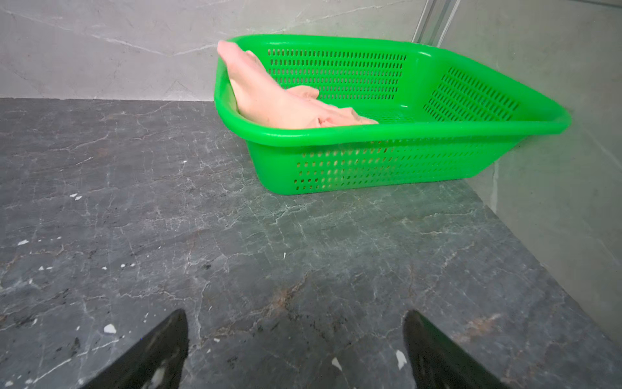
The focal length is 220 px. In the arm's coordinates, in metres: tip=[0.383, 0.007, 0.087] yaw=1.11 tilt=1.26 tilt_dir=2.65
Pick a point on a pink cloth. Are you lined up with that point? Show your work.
Pink cloth: at (275, 107)
Spot straight below the gripper: (285, 360)
Offset right in the image ≈ -0.019 m
Offset up in the image ≈ 0.162 m
Image right, in the arm's axes = (cos(yaw), sin(yaw)) = (cos(1.11), sin(1.11)) = (0.445, 0.896)
Image up, in the arm's axes = (-sin(yaw), cos(yaw)) = (-0.896, 0.445)
Move = offset right · image right + offset up · image up = -0.019 · (0.445, 0.896) + 0.162 · (-0.896, 0.445) = (-0.154, 0.055) m
New position = tip + move = (0.383, 0.007) + (-0.154, 0.055) = (0.229, 0.062) m
Length of the move = √((-0.154)² + 0.055²) = 0.164 m
Lined up (within 0.02 m)? 0.164 ≥ 0.02, so no
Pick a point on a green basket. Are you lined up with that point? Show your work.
Green basket: at (452, 112)
Spot straight below the gripper: (285, 360)
Offset right in the image ≈ 0.254 m
Offset up in the image ≈ 0.298 m
Image right, in the arm's axes = (cos(yaw), sin(yaw)) = (cos(1.11), sin(1.11)) = (0.445, 0.896)
Image up, in the arm's axes = (-sin(yaw), cos(yaw)) = (-0.896, 0.445)
Move = offset right · image right + offset up · image up = 0.254 · (0.445, 0.896) + 0.298 · (-0.896, 0.445) = (-0.154, 0.360) m
New position = tip + move = (0.383, 0.007) + (-0.154, 0.360) = (0.229, 0.367) m
Length of the move = √((-0.154)² + 0.360²) = 0.392 m
Lined up (within 0.02 m)? 0.392 ≥ 0.02, so no
